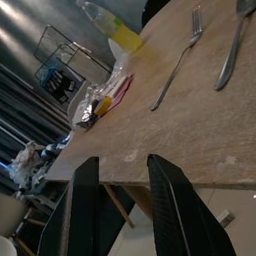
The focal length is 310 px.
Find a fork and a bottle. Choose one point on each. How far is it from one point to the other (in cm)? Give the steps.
Fork: pixel (195, 37), depth ≈ 50.7 cm
Bottle: pixel (107, 21), depth ≈ 87.9 cm
Offset across the image ≈ 20.4 cm
Depth offset = 87.9 - 50.7 = 37.2 cm
Straight-line distance = sqrt(offset across the image^2 + depth offset^2) = sqrt(20.4^2 + 37.2^2) = 42.4 cm
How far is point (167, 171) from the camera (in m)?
0.090
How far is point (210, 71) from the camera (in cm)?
36.7
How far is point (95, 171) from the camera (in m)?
0.090
